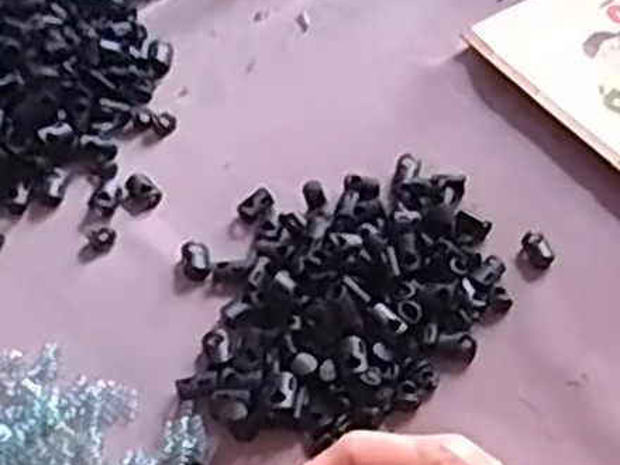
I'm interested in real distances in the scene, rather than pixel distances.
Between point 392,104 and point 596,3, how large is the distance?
15.9 centimetres

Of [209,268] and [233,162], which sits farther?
[233,162]

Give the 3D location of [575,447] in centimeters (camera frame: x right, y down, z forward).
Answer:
(12.5, 10.2, 40.0)

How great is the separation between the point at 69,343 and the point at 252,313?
3.64 inches

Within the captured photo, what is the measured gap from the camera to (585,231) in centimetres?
47.6

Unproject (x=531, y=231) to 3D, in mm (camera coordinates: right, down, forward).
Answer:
(123, -1, 476)

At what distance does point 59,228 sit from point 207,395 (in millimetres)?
142

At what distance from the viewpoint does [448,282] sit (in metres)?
0.444

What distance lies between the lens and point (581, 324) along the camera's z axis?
440mm

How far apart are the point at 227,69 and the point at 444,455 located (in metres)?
0.340

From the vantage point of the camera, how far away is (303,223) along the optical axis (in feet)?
1.615

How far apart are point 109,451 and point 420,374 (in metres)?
0.146

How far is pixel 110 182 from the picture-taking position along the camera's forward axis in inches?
21.13

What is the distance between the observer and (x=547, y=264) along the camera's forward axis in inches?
18.24

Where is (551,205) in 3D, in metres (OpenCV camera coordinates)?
(0.139, -0.017, 0.492)

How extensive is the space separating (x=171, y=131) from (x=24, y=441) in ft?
0.682

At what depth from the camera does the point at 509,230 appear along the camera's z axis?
48.7 centimetres

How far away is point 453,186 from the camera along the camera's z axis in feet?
1.649

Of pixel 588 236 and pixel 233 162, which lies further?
pixel 233 162

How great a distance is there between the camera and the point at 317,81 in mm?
581
